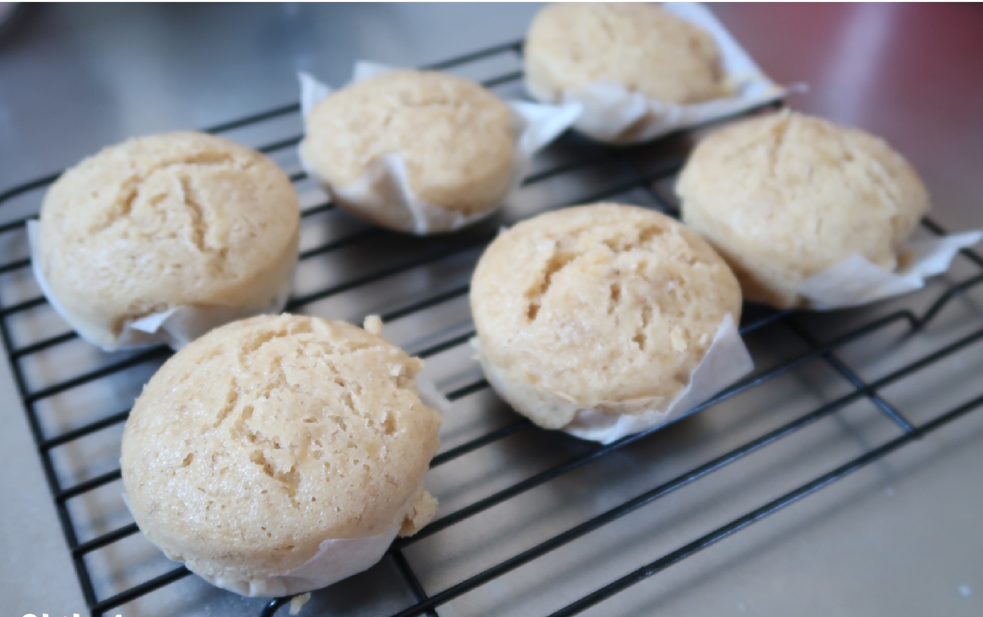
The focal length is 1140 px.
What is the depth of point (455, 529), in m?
0.279
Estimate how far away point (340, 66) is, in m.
0.402
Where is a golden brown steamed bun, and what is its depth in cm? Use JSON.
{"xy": [277, 444], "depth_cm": 25.1}
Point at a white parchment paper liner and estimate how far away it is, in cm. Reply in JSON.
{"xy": [394, 174], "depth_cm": 32.0}
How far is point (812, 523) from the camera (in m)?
0.283
